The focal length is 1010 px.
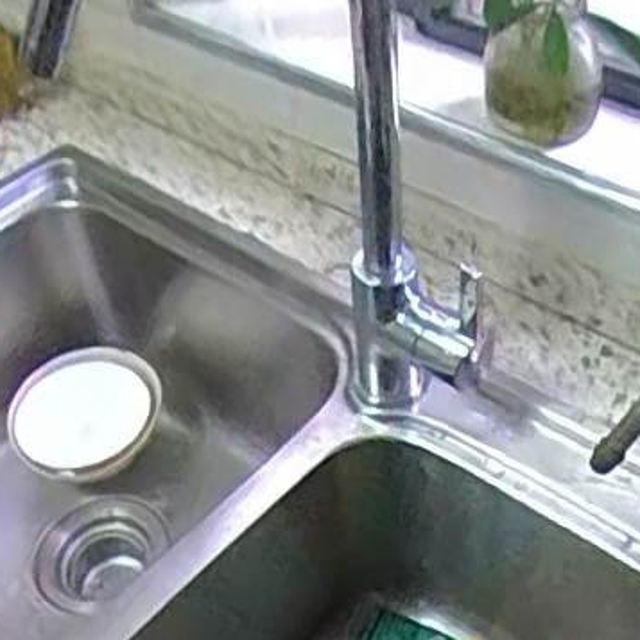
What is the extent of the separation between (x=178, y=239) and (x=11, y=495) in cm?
27.3

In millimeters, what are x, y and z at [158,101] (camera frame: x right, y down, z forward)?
(-146, -198, 919)

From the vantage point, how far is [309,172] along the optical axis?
2.670 feet

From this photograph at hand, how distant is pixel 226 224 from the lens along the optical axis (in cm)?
83.0

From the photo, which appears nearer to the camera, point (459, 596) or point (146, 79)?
point (459, 596)

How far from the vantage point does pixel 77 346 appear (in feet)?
3.04

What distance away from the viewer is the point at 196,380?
94.0 centimetres

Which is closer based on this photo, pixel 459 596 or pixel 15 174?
pixel 459 596

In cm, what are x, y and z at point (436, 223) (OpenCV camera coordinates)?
(8.7, -7.2, 75.1)

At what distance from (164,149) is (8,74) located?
0.537 ft

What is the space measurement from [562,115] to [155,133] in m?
0.42

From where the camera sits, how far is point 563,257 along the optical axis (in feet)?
2.27

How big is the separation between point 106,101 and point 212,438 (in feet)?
1.09

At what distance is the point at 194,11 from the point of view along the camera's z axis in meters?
0.86

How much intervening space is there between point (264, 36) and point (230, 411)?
14.03 inches

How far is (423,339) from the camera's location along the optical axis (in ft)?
2.02

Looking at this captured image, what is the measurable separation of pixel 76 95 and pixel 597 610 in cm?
67.0

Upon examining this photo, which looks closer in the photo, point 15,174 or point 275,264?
point 275,264

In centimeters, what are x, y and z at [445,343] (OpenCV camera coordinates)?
(7.5, 1.4, 60.7)

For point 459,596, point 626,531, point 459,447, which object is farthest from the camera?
point 459,596

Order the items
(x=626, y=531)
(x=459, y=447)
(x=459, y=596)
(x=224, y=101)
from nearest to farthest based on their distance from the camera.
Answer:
(x=626, y=531) → (x=459, y=447) → (x=459, y=596) → (x=224, y=101)

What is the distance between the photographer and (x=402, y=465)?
0.67 m

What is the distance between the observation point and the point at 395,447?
0.67 metres
